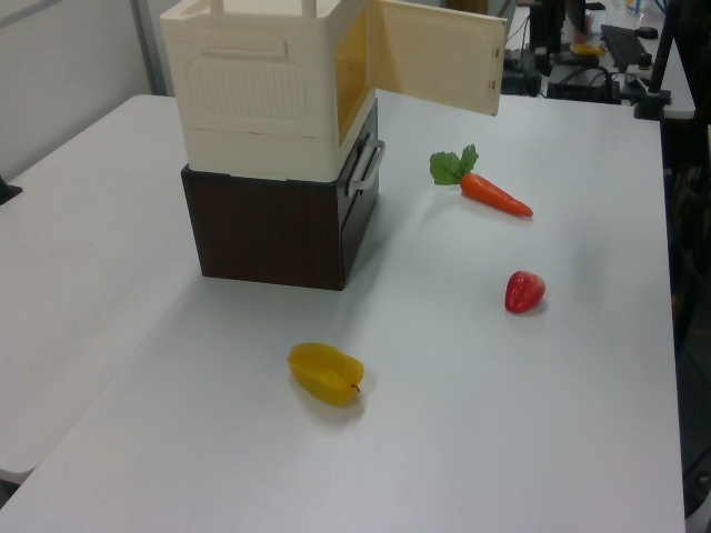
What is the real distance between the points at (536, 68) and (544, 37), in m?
0.062
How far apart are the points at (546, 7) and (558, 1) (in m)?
0.076
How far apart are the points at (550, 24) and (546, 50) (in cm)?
3.8
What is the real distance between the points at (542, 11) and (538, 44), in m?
0.049
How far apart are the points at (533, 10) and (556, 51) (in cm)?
14.6
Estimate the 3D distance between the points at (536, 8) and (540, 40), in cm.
4.7
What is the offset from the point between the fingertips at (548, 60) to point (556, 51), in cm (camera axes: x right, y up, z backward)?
2.1, 2.4, -2.9
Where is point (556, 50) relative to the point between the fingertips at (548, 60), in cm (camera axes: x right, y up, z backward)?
2.1, 2.5, -2.8
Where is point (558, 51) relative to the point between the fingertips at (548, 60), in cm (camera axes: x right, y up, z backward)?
2.5, 2.3, -2.8
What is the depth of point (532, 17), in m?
1.019
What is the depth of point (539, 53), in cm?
105.8
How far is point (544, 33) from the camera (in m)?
1.021
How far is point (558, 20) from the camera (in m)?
1.102
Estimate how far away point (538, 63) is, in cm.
106.5
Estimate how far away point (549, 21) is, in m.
1.053
